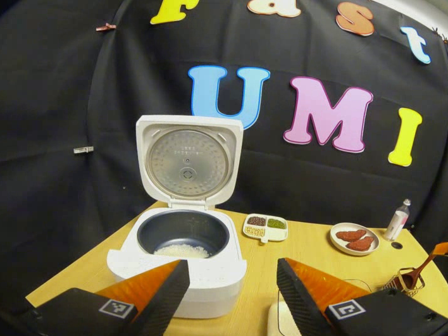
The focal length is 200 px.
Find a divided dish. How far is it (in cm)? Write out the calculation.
Pixel: (265, 228)
Opposite edges: (242, 226), (288, 231)
Size in pixels = √((288 - 242)² + (231 - 226)²) = 46 px
Physical size ≈ 16.2 cm
Depth = focal length · physical size / size in pixels = 200 · 16.2 / 46 = 70.4 cm
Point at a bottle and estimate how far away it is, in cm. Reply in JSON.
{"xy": [397, 219], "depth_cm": 55.2}
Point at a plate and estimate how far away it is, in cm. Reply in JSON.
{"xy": [340, 246], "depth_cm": 55.7}
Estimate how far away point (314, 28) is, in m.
0.576
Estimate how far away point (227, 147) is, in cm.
45.0
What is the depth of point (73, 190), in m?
0.745
